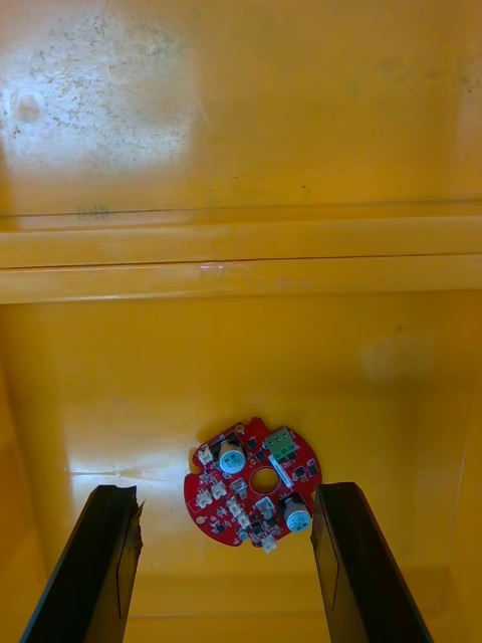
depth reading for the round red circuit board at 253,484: 263 millimeters
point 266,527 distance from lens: 265 millimeters
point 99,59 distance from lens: 200 millimeters
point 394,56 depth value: 198 millimeters
